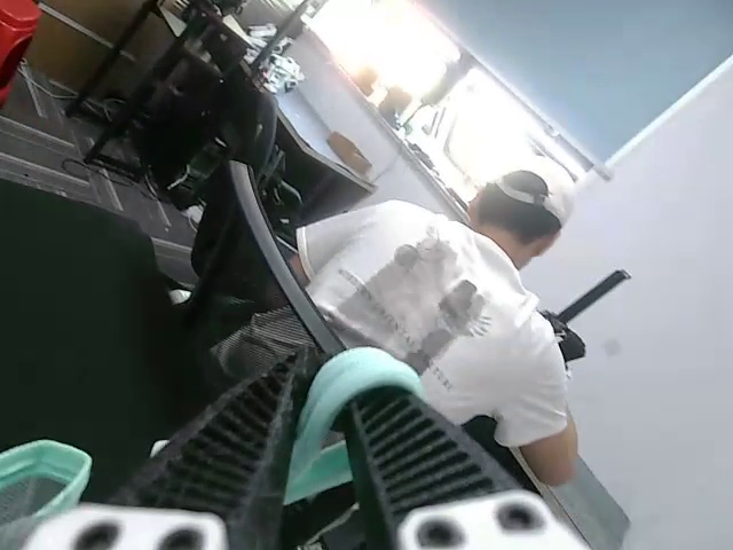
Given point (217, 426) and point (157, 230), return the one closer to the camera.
Point (217, 426) is nearer.
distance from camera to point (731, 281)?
It's roughly 1.72 meters from the lens.
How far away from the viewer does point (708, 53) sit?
1.87 meters from the camera.
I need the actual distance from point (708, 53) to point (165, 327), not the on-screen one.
Estimated: 2.10 meters.
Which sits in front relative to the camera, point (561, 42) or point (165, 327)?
The nearer one is point (165, 327).
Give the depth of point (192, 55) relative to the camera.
Looks like 1.94 meters.
